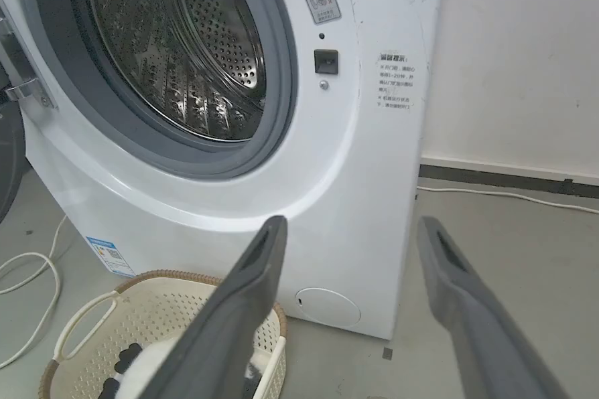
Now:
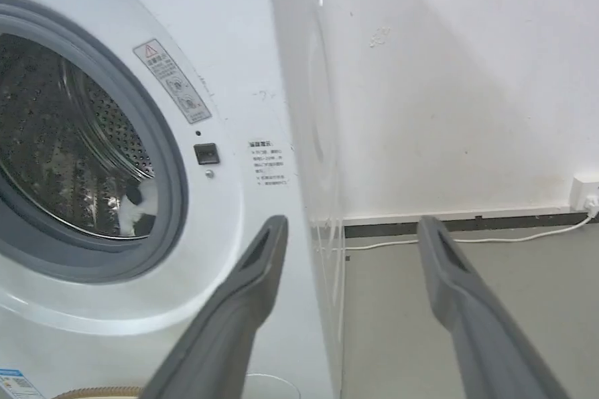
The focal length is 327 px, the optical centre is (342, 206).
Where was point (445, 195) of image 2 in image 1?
[537, 149]
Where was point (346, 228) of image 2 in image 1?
[421, 166]
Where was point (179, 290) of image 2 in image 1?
[267, 200]
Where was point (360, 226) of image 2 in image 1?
[435, 167]
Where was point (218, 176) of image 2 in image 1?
[332, 89]
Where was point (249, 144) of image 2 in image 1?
[380, 56]
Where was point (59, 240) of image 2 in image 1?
[157, 131]
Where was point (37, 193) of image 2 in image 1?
[136, 81]
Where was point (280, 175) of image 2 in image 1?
[405, 98]
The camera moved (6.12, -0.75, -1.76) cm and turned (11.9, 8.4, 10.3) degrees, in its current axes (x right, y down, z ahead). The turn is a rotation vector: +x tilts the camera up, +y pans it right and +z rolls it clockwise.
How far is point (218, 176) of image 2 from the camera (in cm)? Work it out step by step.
Same point in image 1: (332, 89)
Lens distortion: small
With the camera's turn undone = (332, 89) rotated by (-11.9, -8.4, -10.3) degrees = (271, 167)
Disparity in x = 271 - 218 = 53 px
Pixels from centre = 271 - 342 = -71 px
Depth = (focal length * move right - pixels from centre * move ahead) / disparity = (327 * 6.12 - (-71) * (-1.76)) / 53 = (2001.24 - 124.96) / 53 = 1876.28 / 53 = 35.4 cm
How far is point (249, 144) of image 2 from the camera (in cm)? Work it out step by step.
Same point in image 1: (380, 56)
Lens distortion: small
With the camera's turn undone = (380, 56) rotated by (-11.9, -8.4, -10.3) degrees = (311, 132)
Disparity in x = 311 - 249 = 62 px
Pixels from centre = 311 - 342 = -31 px
Depth = (focal length * move right - pixels from centre * move ahead) / disparity = (327 * 6.12 - (-31) * (-1.76)) / 62 = (2001.24 - 54.56) / 62 = 1946.68 / 62 = 31.4 cm
